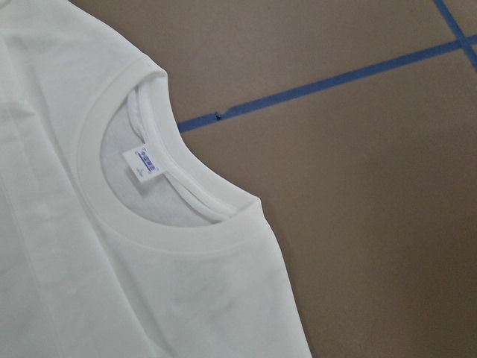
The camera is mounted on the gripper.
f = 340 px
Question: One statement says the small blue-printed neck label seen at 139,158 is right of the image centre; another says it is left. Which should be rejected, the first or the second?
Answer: the first

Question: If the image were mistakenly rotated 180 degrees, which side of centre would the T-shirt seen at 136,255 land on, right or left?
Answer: right

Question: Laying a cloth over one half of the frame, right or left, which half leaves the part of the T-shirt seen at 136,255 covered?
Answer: left

